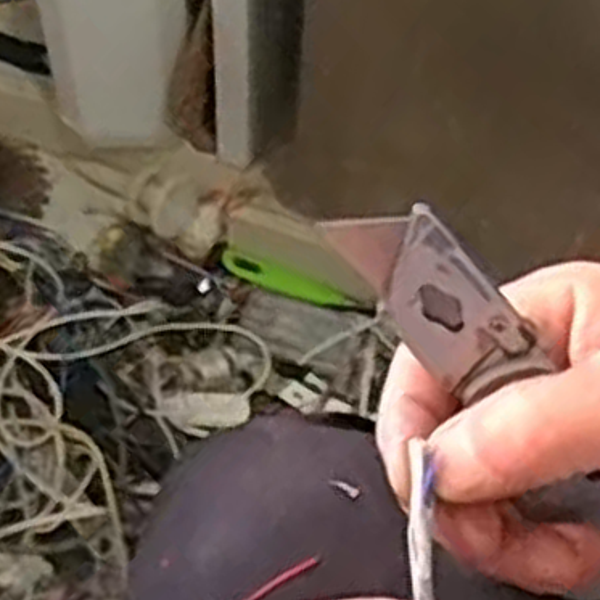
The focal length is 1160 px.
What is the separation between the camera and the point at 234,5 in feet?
2.449

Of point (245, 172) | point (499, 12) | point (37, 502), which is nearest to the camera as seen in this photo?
point (499, 12)

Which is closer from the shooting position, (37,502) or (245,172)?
(37,502)

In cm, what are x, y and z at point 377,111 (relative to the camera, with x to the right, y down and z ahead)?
(4.9, -12.0, 74.4)

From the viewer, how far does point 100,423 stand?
2.653ft

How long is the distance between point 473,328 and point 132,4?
0.534 m

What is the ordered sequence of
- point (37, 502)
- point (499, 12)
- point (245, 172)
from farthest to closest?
point (245, 172), point (37, 502), point (499, 12)

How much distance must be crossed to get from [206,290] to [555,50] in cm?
38.9

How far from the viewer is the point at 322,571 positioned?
1.080 ft

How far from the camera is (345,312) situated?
34.78 inches

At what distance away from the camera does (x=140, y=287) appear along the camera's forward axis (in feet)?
2.948

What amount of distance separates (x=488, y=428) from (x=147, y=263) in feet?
2.130

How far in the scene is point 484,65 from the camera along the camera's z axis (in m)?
0.634

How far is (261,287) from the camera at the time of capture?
0.900 metres

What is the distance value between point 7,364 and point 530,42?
1.338 feet

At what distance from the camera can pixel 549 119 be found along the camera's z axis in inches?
24.99

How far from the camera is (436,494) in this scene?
11.28 inches

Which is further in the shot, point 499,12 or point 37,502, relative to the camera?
point 37,502

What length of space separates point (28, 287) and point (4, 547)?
7.88 inches

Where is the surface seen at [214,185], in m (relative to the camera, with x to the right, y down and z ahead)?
(-0.068, -0.091, 0.922)

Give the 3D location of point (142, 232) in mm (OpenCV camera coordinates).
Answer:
(-125, -54, 912)

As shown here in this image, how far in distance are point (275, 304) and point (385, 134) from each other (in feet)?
0.621
